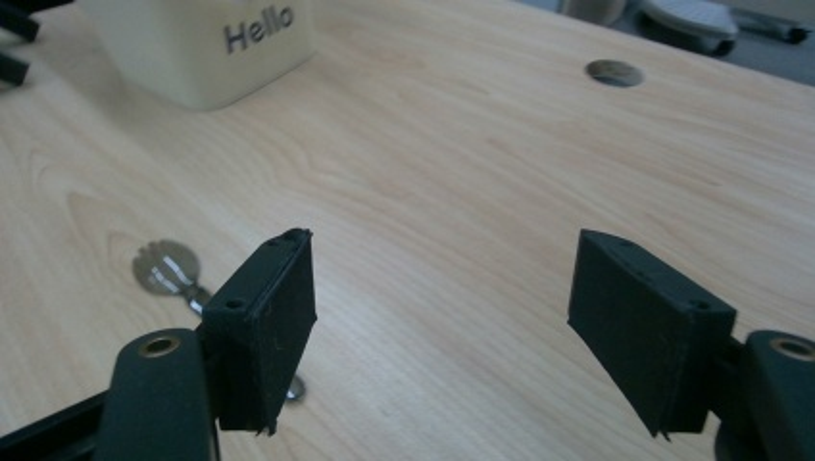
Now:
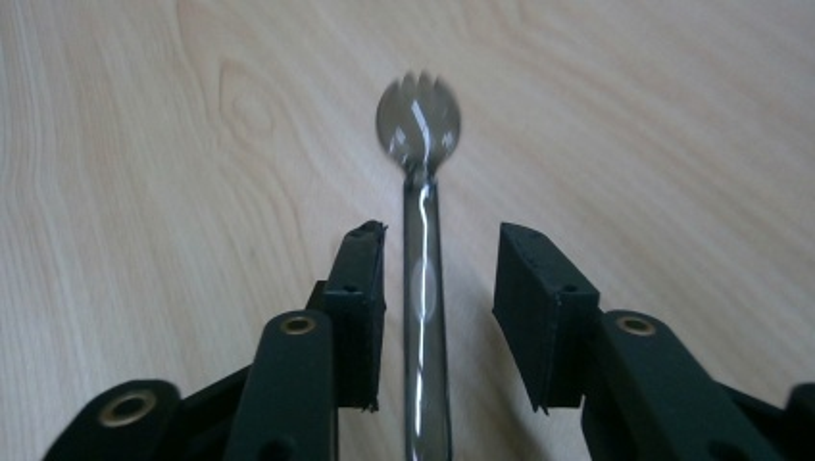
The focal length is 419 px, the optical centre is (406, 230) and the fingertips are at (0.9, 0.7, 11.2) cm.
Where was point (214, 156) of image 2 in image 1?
[109, 297]
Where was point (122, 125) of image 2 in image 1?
[34, 293]
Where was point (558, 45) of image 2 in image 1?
[334, 179]
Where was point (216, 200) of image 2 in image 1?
[114, 325]
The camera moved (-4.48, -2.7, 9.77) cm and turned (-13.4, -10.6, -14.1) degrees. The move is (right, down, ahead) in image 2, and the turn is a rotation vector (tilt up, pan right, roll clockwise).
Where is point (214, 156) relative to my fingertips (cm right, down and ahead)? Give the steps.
Same point in image 1: (109, 297)
Lens distortion: small, but the shift is too small to rely on once the turn is undone
Depth ≈ 15.5 cm
Right of the camera = (x − centre x) × depth ÷ focal length = (214 − 406) × 15.5 ÷ 419 = -7.1 cm
Down from the camera = (y − centre y) × depth ÷ focal length = (156 − 230) × 15.5 ÷ 419 = -2.7 cm
Offset = (right, down, depth) − fingertips = (-7.1, -2.7, 15.5) − (0.9, 0.7, 11.2) = (-8.0, -3.4, 4.3) cm
Would closing now pinch that exact spot? no
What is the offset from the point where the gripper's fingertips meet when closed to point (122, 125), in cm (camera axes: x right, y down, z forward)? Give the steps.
Same point in image 1: (34, 293)
Lens distortion: small
Corrected for the turn = (34, 293) rotated by (13.4, 10.6, 14.1) degrees = (157, 120)
Parallax in x = 157 − 122 = 35 px
Pixels from centre = 157 − 406 = -249 px
Depth = (focal length × move right − pixels from centre × move ahead) ÷ parallax = (419 × (-4.48) − (-249) × 9.77) ÷ 35 = (-1877.12 − (-2432.73)) ÷ 35 = 555.61 ÷ 35 = 15.9 cm
Right of the camera ≈ -10.9 cm
Down from the camera ≈ -4.1 cm
Offset = (right, down, depth) − fingertips = (-10.9, -4.1, 15.9) − (0.9, 0.7, 11.2) = (-11.8, -4.8, 4.7) cm
Would closing now pinch that exact spot? no
